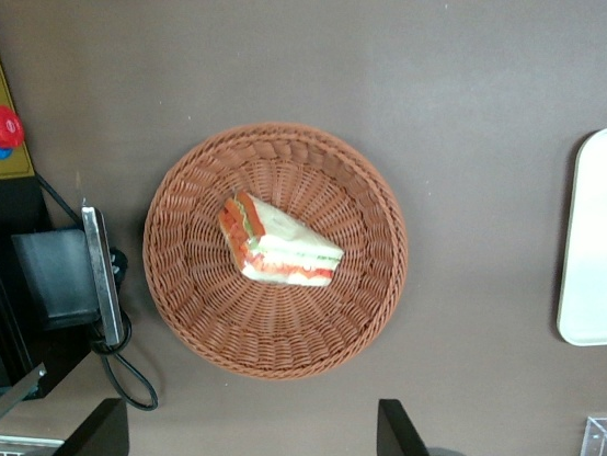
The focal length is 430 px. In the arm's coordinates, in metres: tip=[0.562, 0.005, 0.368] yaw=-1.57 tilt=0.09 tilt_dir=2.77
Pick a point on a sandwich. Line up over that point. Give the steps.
Sandwich: pixel (279, 247)
Going straight down, the gripper lands at: (282, 257)
Offset right in the picture ≈ -0.002 m
Offset up in the picture ≈ 0.012 m
Picture right, in the arm's axes = (cos(yaw), sin(yaw)) = (cos(-1.57), sin(-1.57)) = (0.001, -1.000)
Picture up, in the arm's axes = (-sin(yaw), cos(yaw)) = (1.000, 0.001)
Move = offset right × picture right + offset up × picture up = -0.002 × (0.001, -1.000) + 0.012 × (1.000, 0.001) = (0.012, 0.002) m
Target = tip + move = (0.562, 0.005) + (0.012, 0.002) = (0.574, 0.007) m
Length of the move = √(0.012² + 0.002²) = 0.012 m
Already lined up (within 0.02 m)? 0.012 < 0.02, so yes
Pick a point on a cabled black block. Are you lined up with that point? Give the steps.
Cabled black block: pixel (60, 280)
Going straight down, the gripper lands at: (282, 257)
Offset right in the picture ≈ -0.252 m
Offset up in the picture ≈ -0.035 m
Picture right, in the arm's axes = (cos(yaw), sin(yaw)) = (cos(-1.57), sin(-1.57)) = (0.001, -1.000)
Picture up, in the arm's axes = (-sin(yaw), cos(yaw)) = (1.000, 0.001)
Move = offset right × picture right + offset up × picture up = -0.252 × (0.001, -1.000) + (-0.035) × (1.000, 0.001) = (-0.035, 0.252) m
Target = tip + move = (0.562, 0.005) + (-0.035, 0.252) = (0.527, 0.257) m
Length of the move = √((-0.035)² + 0.252²) = 0.254 m
Lined up (within 0.02 m)? 0.254 ≥ 0.02, so no
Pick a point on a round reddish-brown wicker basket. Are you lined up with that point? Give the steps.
Round reddish-brown wicker basket: pixel (197, 329)
Going straight down, the gripper lands at: (282, 257)
Offset right in the picture ≈ -0.109 m
Offset up in the picture ≈ -0.107 m
Picture right, in the arm's axes = (cos(yaw), sin(yaw)) = (cos(-1.57), sin(-1.57)) = (0.001, -1.000)
Picture up, in the arm's axes = (-sin(yaw), cos(yaw)) = (1.000, 0.001)
Move = offset right × picture right + offset up × picture up = -0.109 × (0.001, -1.000) + (-0.107) × (1.000, 0.001) = (-0.107, 0.109) m
Target = tip + move = (0.562, 0.005) + (-0.107, 0.109) = (0.455, 0.114) m
Length of the move = √((-0.107)² + 0.109²) = 0.153 m
Lined up (within 0.02 m)? 0.153 ≥ 0.02, so no
